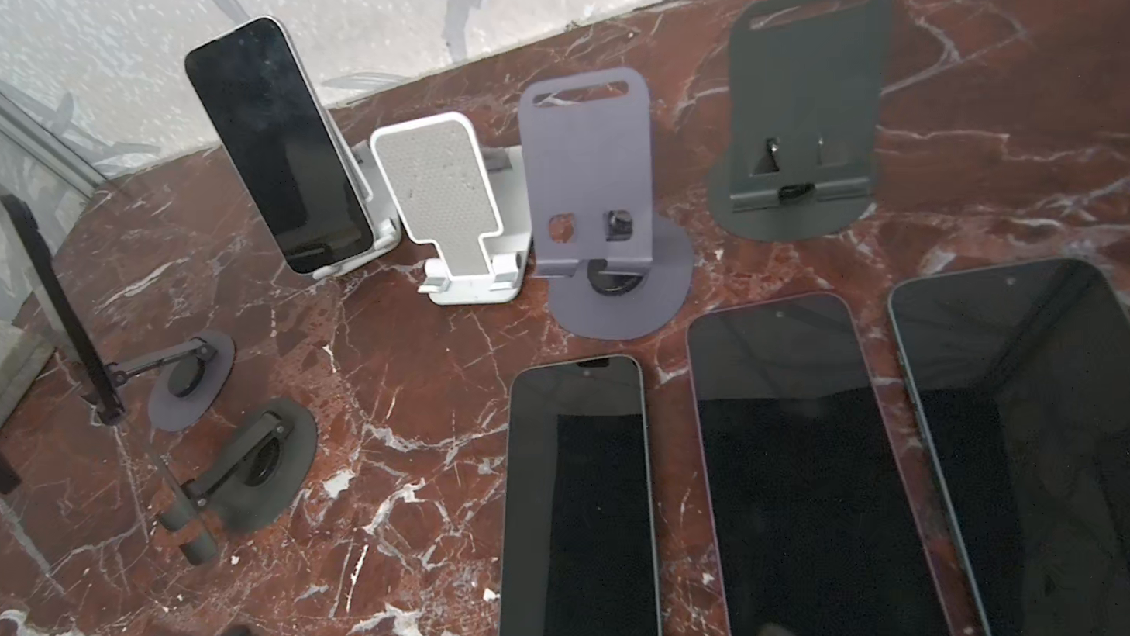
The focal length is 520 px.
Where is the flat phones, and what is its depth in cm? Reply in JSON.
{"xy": [580, 527], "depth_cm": 24.2}
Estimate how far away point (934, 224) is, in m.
0.250
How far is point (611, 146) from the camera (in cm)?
23.1
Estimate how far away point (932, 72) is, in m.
0.288
